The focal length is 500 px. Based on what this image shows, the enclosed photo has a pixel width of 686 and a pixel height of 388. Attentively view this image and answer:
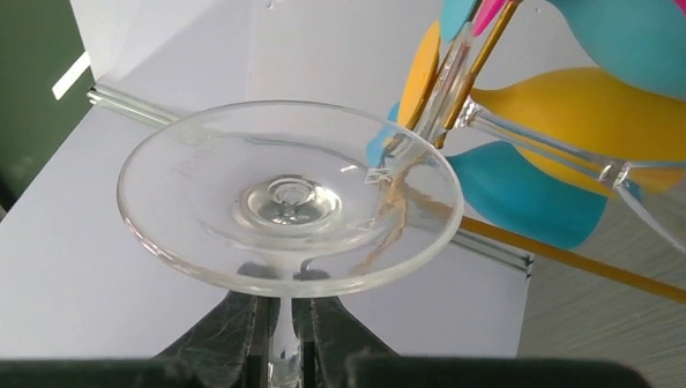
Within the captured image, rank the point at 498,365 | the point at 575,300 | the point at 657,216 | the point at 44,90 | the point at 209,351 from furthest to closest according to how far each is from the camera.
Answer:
the point at 44,90 → the point at 575,300 → the point at 657,216 → the point at 209,351 → the point at 498,365

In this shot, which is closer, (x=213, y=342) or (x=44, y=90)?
(x=213, y=342)

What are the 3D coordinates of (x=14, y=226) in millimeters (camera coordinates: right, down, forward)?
(-585, 58, 832)

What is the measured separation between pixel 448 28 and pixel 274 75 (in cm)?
57.2

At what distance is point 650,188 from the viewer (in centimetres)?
21.5

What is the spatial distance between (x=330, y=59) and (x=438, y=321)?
0.506 meters

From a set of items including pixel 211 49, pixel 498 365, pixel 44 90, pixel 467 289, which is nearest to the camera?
pixel 498 365

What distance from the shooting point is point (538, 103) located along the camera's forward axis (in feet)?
1.090

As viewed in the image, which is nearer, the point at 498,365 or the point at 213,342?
the point at 498,365

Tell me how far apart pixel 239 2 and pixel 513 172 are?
513 millimetres

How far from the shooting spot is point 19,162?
1.967 m

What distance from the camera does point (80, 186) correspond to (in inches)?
35.39

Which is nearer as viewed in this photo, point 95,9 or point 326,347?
point 326,347

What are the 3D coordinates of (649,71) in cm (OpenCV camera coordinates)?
(16.4, -6.6, 28.8)

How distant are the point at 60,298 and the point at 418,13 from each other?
0.713 m

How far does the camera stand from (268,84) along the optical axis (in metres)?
0.850

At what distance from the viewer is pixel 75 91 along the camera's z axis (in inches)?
62.31

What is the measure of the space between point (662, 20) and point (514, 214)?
0.168m

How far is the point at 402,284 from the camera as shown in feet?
3.116

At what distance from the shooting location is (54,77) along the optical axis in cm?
151.8

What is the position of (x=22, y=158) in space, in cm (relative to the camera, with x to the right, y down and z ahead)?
(-132.0, -14.7, 194.2)

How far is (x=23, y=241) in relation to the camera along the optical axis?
823 millimetres

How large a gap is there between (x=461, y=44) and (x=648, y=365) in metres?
0.494
